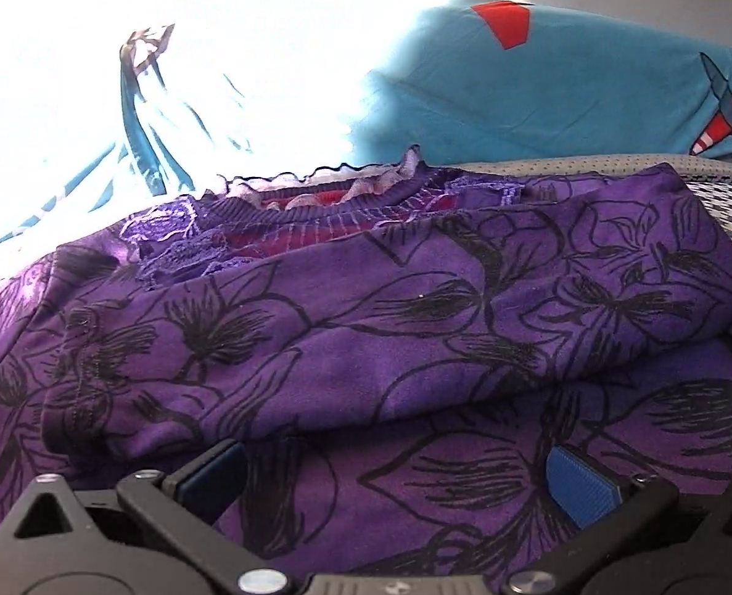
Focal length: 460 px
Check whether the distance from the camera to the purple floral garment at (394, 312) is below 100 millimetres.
no
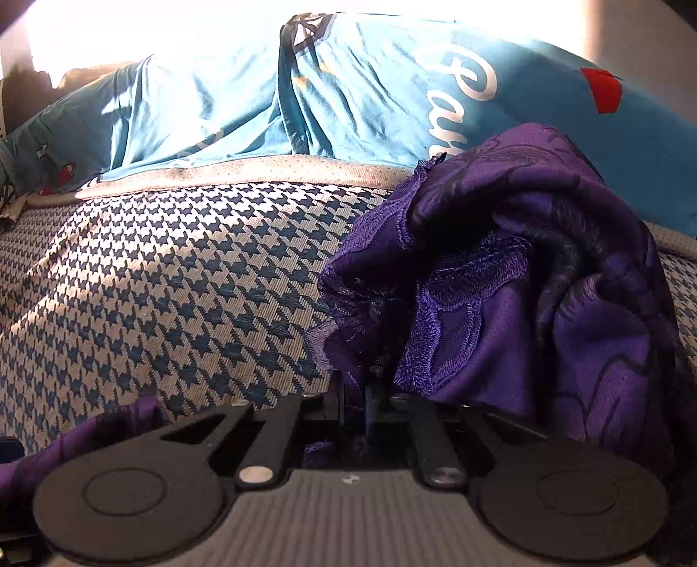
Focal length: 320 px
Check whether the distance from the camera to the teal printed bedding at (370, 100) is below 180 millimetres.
no
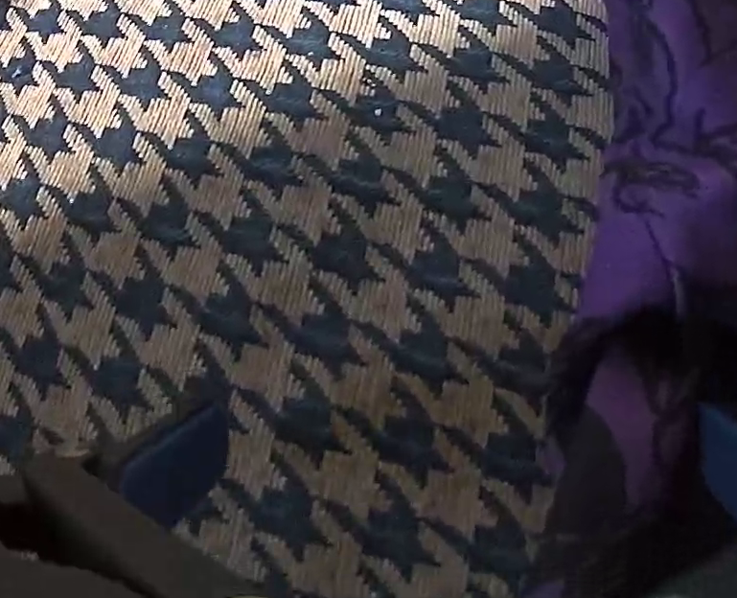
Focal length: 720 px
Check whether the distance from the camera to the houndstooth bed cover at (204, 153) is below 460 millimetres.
yes
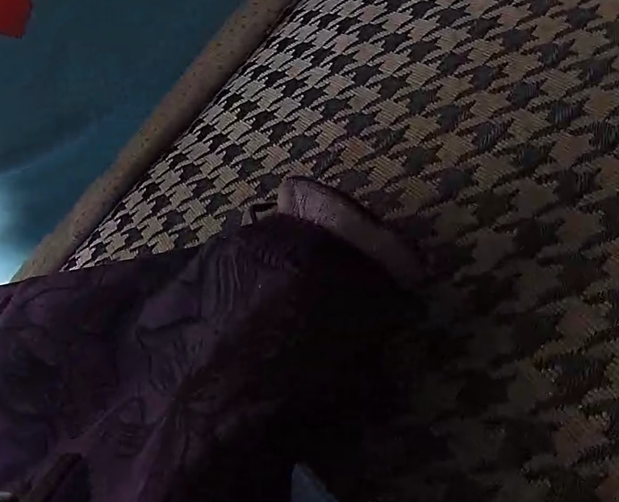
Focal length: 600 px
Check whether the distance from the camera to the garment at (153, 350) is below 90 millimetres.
no
